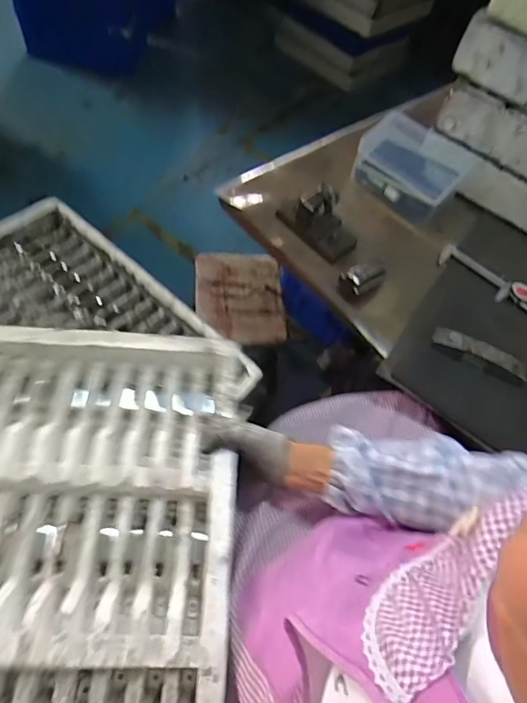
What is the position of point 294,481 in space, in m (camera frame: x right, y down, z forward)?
(0.035, 0.147, 0.545)

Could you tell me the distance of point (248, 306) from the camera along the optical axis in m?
1.197

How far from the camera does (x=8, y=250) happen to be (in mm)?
875

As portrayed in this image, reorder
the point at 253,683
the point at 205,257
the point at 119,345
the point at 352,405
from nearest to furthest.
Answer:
the point at 253,683, the point at 119,345, the point at 352,405, the point at 205,257

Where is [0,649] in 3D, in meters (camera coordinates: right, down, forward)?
(-0.246, 0.278, 0.456)

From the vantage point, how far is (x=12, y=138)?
6.734 ft

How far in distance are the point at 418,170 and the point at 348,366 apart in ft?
1.379

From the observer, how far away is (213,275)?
1262 mm

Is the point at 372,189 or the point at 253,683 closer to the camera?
the point at 253,683

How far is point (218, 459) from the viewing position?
0.569 metres

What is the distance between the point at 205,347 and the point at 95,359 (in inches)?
6.28

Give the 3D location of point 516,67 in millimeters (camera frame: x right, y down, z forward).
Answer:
(418, -469, 764)

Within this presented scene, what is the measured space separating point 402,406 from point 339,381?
34.2 cm

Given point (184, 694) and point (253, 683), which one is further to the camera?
point (184, 694)

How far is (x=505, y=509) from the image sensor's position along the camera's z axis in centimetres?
28.0

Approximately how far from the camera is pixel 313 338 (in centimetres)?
175.8

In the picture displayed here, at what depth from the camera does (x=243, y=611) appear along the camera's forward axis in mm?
503

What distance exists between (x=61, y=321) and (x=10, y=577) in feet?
1.442

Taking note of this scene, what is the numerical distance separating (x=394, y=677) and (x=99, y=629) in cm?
34.4

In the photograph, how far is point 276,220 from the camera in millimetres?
801

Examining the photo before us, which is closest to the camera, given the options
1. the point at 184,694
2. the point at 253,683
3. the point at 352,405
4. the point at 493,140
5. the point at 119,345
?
the point at 253,683

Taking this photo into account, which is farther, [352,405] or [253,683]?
[352,405]

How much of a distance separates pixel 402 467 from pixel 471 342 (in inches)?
11.16
